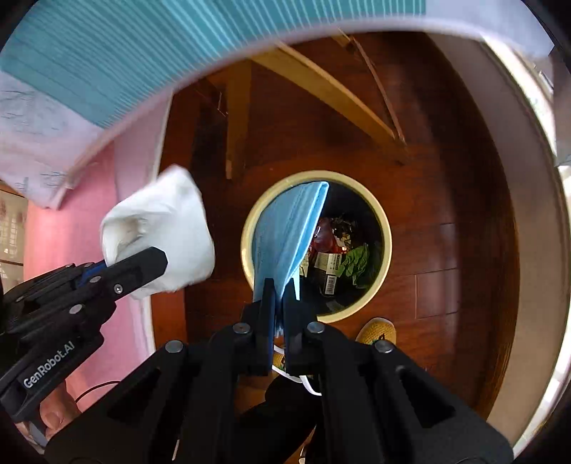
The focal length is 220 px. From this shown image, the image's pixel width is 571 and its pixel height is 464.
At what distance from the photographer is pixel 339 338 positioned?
7.0 centimetres

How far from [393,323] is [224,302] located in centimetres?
49.9

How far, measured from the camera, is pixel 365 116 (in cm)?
34.8

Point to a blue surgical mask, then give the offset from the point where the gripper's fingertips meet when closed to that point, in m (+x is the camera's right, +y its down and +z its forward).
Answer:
(285, 232), offset (0.002, -0.033, -0.014)

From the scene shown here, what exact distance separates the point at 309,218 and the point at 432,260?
535 millimetres

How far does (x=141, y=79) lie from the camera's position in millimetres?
89

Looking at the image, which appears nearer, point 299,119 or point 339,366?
point 339,366

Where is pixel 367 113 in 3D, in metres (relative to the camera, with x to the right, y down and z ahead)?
(0.163, -0.204, 0.343)

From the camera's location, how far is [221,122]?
74.1 cm

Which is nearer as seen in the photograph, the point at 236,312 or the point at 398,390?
the point at 398,390

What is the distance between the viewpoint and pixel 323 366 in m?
0.059

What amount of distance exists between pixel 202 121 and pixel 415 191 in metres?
0.794

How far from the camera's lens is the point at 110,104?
97 millimetres

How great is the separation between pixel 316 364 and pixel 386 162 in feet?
1.930

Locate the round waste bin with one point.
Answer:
[384,228]

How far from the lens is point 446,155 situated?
468mm

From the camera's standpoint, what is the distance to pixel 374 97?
1.812ft

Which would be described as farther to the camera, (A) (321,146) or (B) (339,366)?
(A) (321,146)

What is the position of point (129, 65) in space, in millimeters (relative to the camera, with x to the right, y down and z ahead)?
(-81, -87, 74)
